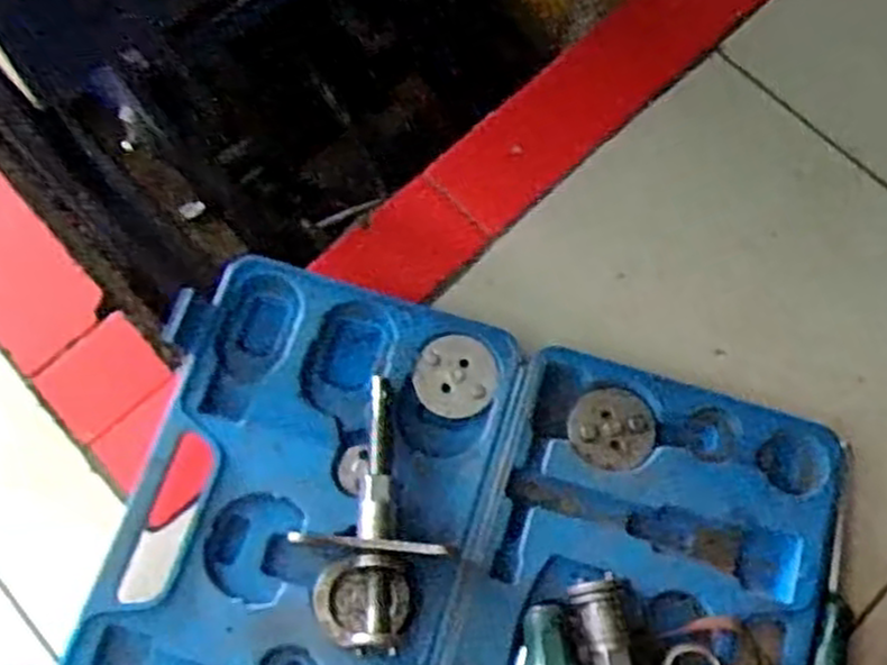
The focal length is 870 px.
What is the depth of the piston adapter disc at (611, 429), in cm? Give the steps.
Opposite edges: (566, 429), (656, 429)
Actual size ≈ 5.5 cm
Size in the image = 656 - 566 = 90 px
Depth = focal length · actual size / size in the image = 870 · 5.5 / 90 = 53.2 cm
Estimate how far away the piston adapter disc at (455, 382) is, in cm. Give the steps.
Opposite edges: (412, 375), (498, 375)
Actual size ≈ 5.5 cm
Size in the image = 498 - 412 = 86 px
Depth = focal length · actual size / size in the image = 870 · 5.5 / 86 = 55.6 cm
